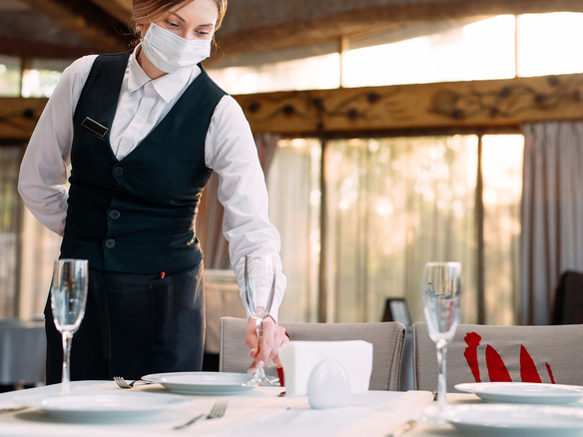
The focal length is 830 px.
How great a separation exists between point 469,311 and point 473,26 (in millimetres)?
2523

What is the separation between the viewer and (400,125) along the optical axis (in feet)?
22.8

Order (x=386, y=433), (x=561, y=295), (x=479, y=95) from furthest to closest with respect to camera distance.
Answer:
(x=479, y=95) > (x=561, y=295) > (x=386, y=433)

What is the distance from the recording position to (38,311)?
7914 millimetres

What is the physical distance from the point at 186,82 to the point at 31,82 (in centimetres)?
683

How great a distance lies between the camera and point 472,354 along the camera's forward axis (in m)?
2.01

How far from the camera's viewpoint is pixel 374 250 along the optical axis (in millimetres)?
7218

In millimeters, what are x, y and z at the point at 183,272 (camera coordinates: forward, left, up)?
(1771, 232, -116)

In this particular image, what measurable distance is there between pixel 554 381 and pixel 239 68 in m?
6.38

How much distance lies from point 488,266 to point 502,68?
67.5 inches

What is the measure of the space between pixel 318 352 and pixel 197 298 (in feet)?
2.07

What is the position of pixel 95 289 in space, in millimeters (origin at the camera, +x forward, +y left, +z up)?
(1680, 398, -145)

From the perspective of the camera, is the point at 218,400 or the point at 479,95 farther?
the point at 479,95

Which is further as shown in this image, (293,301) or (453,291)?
(293,301)

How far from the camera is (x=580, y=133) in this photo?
6.60m

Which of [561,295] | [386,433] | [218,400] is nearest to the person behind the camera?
[386,433]

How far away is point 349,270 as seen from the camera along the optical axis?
7.30 meters

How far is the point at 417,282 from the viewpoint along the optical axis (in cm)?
704

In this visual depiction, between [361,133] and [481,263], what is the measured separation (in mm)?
1527

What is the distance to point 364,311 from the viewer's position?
7.23m

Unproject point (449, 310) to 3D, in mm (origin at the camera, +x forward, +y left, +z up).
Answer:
(1080, -206, -120)

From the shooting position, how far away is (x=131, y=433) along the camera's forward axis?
0.90 meters

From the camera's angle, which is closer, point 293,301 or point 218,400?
point 218,400
